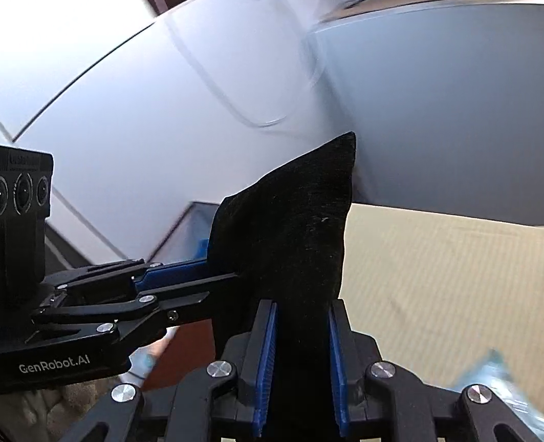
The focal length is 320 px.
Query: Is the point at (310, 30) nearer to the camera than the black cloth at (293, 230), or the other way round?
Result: The black cloth at (293, 230) is closest.
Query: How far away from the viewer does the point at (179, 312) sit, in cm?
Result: It's about 13.1 cm away.
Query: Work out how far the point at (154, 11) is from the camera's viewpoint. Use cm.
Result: The depth is 42.8 cm.
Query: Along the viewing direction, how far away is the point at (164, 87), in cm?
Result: It's 47.6 cm away.
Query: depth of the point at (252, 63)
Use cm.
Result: Roughly 58.1 cm.
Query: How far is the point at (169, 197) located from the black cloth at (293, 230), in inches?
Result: They're about 17.1 in apart.
